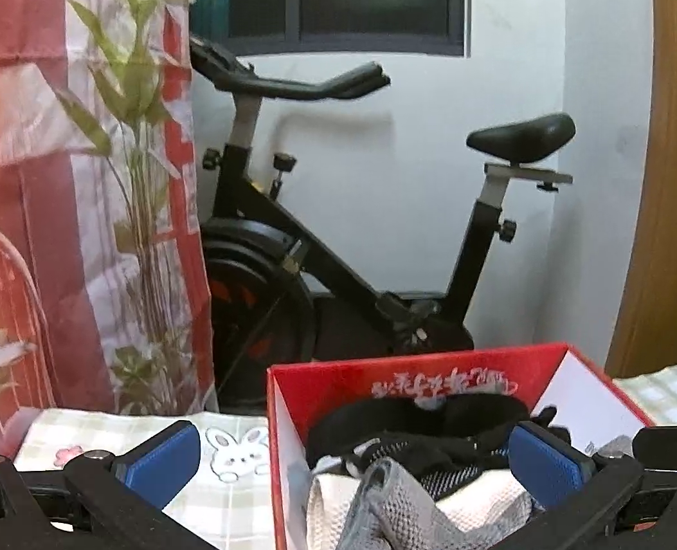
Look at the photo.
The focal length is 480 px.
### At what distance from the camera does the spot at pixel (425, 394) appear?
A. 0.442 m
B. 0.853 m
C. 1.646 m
A

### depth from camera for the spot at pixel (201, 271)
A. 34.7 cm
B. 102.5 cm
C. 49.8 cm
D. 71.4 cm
B

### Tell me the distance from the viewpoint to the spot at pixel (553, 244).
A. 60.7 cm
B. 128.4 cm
B

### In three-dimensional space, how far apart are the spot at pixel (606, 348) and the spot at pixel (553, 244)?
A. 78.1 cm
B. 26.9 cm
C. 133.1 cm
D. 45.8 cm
D

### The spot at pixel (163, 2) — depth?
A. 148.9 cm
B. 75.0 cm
B

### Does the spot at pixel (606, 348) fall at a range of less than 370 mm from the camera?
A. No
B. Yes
A

